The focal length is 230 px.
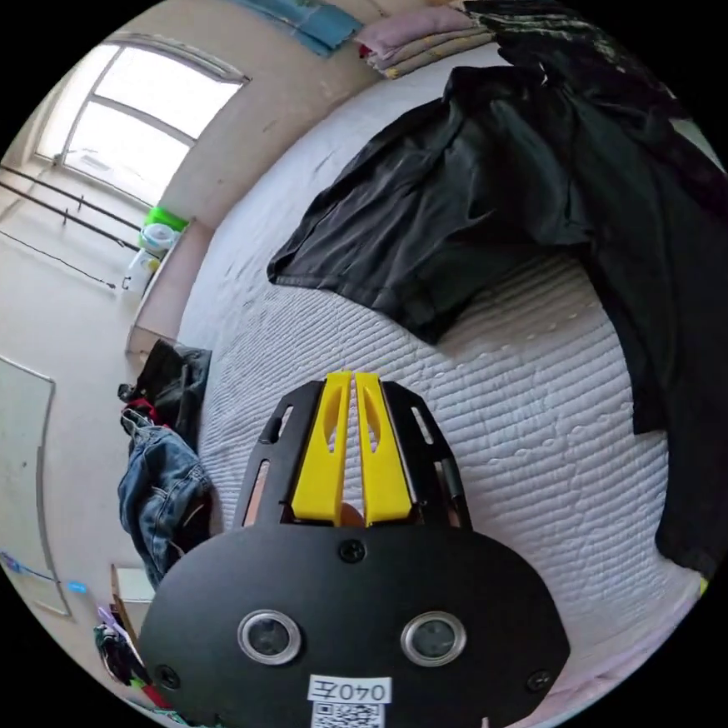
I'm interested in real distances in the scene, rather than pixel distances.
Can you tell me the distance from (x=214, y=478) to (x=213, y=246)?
1757mm

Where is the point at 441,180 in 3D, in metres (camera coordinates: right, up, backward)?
(0.109, 0.258, -0.260)

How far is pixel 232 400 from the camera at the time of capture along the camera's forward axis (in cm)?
42.1

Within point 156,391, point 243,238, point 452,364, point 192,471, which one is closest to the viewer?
point 452,364

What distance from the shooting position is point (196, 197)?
154.9 centimetres

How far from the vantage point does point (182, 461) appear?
33.7 centimetres

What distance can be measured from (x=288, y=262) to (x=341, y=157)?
46.3cm

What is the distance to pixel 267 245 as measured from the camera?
613 millimetres

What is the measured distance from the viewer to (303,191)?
0.634m

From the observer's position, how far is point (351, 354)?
0.264m

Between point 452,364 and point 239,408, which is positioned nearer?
point 452,364

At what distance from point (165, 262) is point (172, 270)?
4.28 inches

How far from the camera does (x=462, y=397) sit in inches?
6.96

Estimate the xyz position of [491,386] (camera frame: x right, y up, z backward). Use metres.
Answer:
(0.099, -0.017, -0.165)

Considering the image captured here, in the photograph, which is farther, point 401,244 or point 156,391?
point 156,391

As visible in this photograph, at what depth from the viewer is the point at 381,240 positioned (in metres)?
0.281

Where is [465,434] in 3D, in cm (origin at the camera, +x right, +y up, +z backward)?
(7.8, -5.4, -16.5)

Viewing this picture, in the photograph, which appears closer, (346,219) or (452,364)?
(452,364)

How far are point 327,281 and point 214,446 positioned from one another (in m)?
0.398

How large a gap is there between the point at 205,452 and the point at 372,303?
481mm

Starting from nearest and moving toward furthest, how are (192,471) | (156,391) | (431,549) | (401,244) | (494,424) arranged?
(431,549)
(494,424)
(401,244)
(192,471)
(156,391)

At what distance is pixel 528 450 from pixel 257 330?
0.472 meters

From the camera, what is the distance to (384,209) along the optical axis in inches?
11.76
